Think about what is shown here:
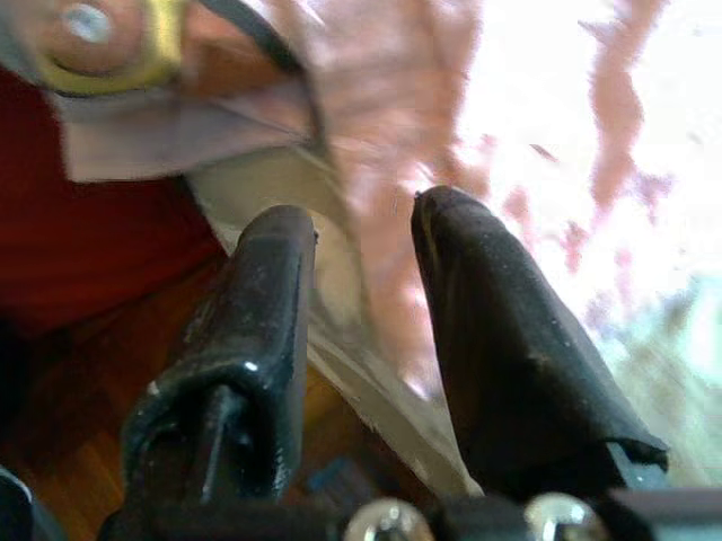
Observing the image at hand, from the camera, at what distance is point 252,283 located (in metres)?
0.065

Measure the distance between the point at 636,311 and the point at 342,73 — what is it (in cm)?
15.9

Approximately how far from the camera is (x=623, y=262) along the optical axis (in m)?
0.180

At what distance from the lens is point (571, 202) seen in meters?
0.186

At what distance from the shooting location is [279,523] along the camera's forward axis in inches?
2.06

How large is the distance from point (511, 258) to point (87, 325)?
841 millimetres

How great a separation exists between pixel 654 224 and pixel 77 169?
31.5 centimetres

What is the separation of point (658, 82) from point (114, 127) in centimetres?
27.2

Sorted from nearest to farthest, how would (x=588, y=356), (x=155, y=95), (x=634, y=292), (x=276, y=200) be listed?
1. (x=588, y=356)
2. (x=634, y=292)
3. (x=155, y=95)
4. (x=276, y=200)

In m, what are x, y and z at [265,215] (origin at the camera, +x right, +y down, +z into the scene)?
(-0.019, -0.011, 0.093)

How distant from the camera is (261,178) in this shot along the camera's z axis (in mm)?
254

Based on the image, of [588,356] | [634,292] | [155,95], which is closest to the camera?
[588,356]

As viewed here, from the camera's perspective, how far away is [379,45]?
7.46 inches

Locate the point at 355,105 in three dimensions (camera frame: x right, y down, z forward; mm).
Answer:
(0, -72, 200)

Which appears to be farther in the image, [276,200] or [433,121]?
[276,200]

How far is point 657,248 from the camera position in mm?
182

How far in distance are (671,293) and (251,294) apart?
18.5 centimetres

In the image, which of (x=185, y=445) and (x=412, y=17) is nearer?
(x=185, y=445)

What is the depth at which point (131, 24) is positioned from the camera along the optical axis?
7.25 inches

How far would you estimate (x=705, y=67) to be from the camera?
19.8cm

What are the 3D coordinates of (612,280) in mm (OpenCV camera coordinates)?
(103, 5, 179)

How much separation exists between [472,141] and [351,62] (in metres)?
0.063
